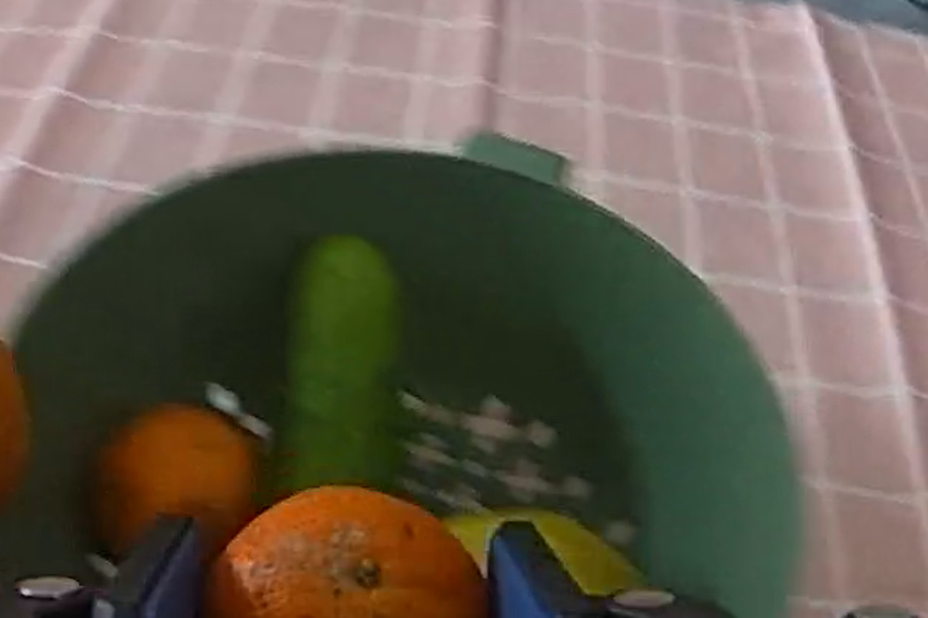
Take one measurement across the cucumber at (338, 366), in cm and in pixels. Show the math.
Actual size ≈ 2.8 cm
Opposite edges: (288, 366), (396, 366)
Size in the image = 396 − 288 = 108 px
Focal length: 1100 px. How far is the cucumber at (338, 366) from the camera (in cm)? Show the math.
Depth = focal length × actual size / size in the image = 1100 × 2.8 / 108 = 28.5 cm
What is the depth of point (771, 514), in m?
0.236
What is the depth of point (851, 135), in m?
0.447
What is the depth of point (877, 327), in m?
0.375
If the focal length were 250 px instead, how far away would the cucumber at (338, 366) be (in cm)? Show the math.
Depth = focal length × actual size / size in the image = 250 × 2.8 / 108 = 6.5 cm
